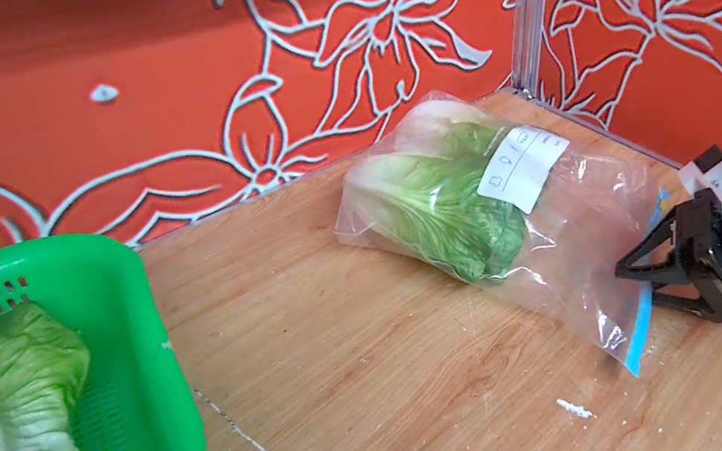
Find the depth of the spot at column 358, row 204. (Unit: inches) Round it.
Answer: 19in.
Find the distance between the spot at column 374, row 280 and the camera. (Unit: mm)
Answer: 496mm.
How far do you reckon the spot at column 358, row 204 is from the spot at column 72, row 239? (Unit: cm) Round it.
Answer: 20cm.
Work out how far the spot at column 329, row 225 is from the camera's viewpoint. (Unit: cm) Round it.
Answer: 57cm.
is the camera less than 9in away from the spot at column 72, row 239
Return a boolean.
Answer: False
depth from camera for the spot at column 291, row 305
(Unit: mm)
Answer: 486mm.
